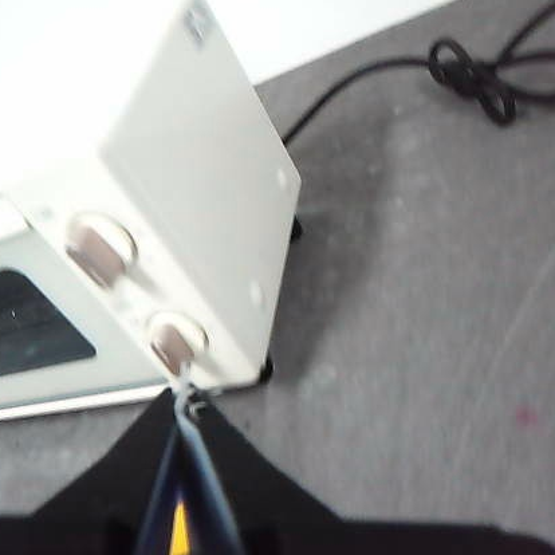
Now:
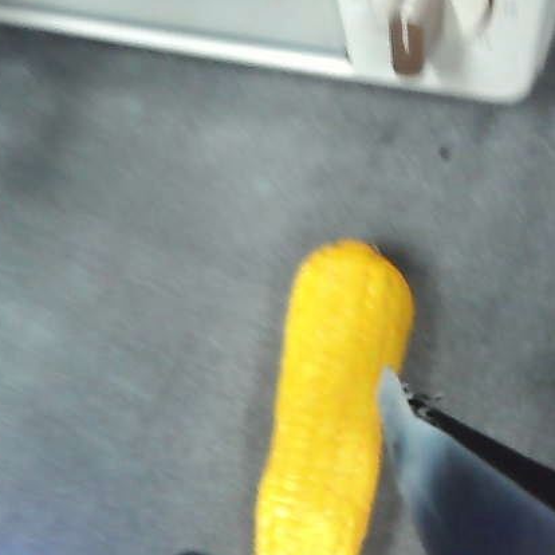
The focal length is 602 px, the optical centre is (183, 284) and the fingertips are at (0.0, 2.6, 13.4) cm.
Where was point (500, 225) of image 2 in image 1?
[281, 456]
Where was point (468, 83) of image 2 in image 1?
[226, 377]
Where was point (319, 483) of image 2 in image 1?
out of view
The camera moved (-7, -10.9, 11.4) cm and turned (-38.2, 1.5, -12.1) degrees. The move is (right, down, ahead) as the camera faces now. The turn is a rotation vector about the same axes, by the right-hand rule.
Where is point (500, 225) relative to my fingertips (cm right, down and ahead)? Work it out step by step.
In image 1: (281, 456)
Lens distortion: small
Without the rotation = (281, 456) rotated by (38.2, -1.5, 12.1) degrees = (272, 57)
Parallax in x = 272 - 500 = -228 px
Pixels from centre = 272 - 183 = 89 px
Depth = (focal length * move right - pixels from centre * move ahead) / parallax = (602 * (-7) - 89 * 11.4) / (-228) = (-4214 - 1014.6) / (-228) = -5228.6 / (-228) = 22.9 cm
Right of the camera ≈ 11.9 cm
Down from the camera ≈ -2.2 cm
Offset = (right, down, depth) - fingertips = (11.9, -2.2, 22.9) - (0.0, 2.6, 13.4) = (11.9, -4.8, 9.5) cm
Between the fingers? no
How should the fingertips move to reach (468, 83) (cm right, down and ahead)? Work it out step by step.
In image 1: (226, 377)
Lens distortion: small
Without the rotation = (226, 377) rotated by (38.2, -1.5, 12.1) degrees = (239, -45)
Parallax in x = 239 - 468 = -229 px
Pixels from centre = 239 - 183 = 56 px
Depth = (focal length * move right - pixels from centre * move ahead) / parallax = (602 * (-7) - 56 * 11.4) / (-229) = (-4214 - 638.4) / (-229) = -4852.4 / (-229) = 21.2 cm
Right of the camera ≈ 9.9 cm
Down from the camera ≈ -7.0 cm
Offset = (right, down, depth) - fingertips = (9.9, -7.0, 21.2) - (0.0, 2.6, 13.4) = (9.9, -9.6, 7.8) cm
Between the fingers? no
